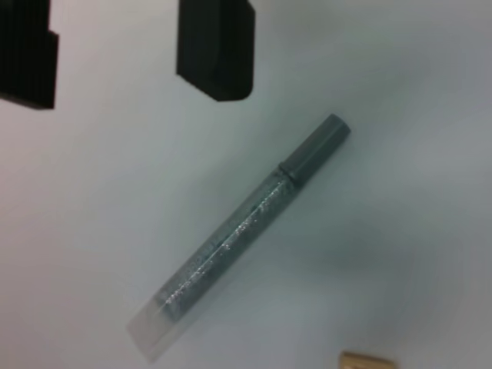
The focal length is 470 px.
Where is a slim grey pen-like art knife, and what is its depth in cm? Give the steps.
Location: (246, 238)
Opposite edges: (138, 347), (343, 121)
Span in pixels = √((343 − 138)² + (347 − 121)²) = 305 px
Physical span ≈ 13.3 cm
Depth = focal length × physical span ÷ span in pixels = 470 × 13.3 ÷ 305 = 20.5 cm
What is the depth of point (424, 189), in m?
0.193
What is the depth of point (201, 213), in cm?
21.2
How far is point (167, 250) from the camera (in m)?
0.213
